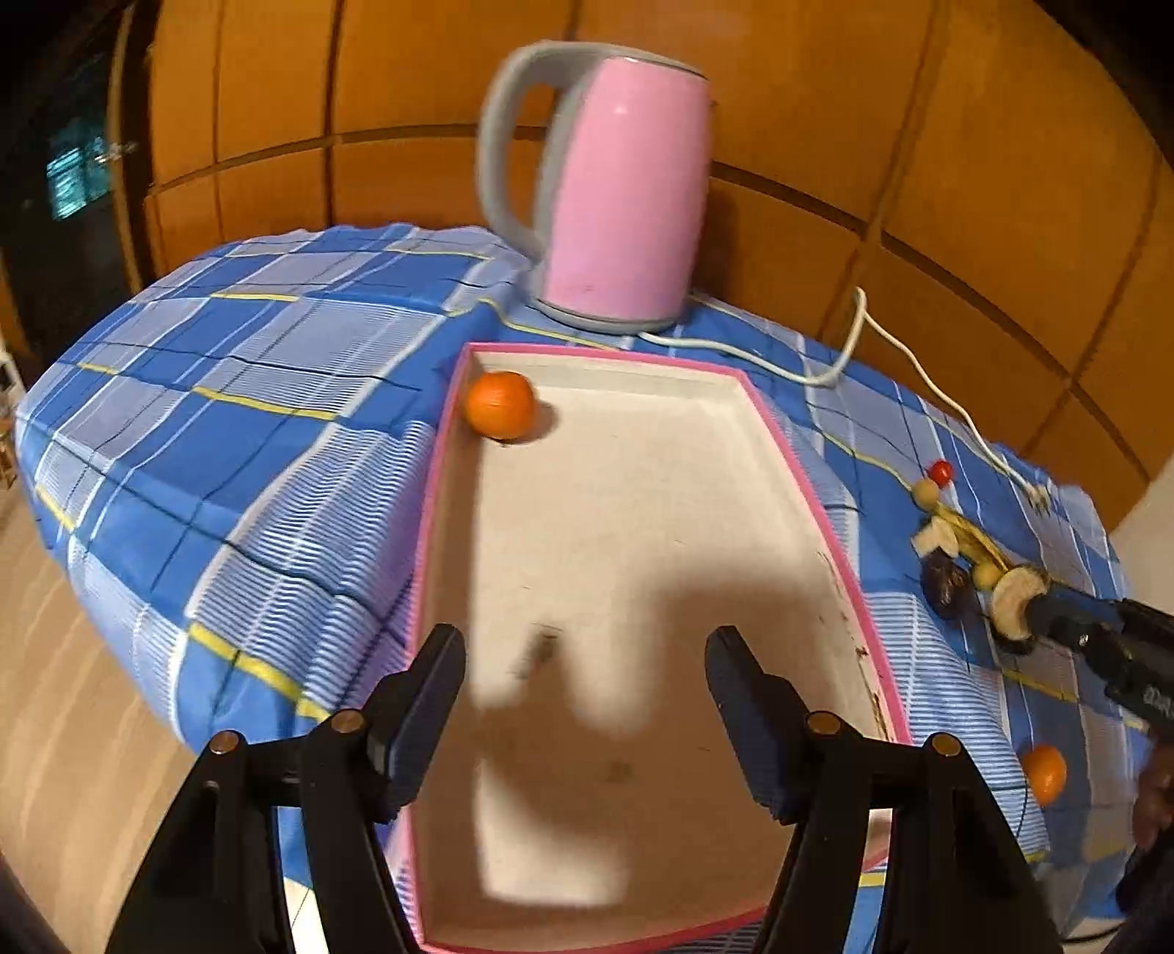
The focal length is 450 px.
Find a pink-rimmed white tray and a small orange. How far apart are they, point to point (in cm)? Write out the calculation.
Pink-rimmed white tray: at (624, 514), depth ≈ 22.7 cm
Small orange: at (502, 405), depth ≈ 22.6 cm
Offset in the image plane ≈ 8.4 cm
Depth offset = 22.7 − 22.6 = 0.1 cm
Total distance = √(offset in the image plane² + depth offset²) = √(8.4² + 0.1²) = 8.4 cm
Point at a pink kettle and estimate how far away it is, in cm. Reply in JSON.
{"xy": [616, 191], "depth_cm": 26.7}
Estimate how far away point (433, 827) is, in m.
0.120
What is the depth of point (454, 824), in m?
0.122
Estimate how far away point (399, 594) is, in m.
0.169
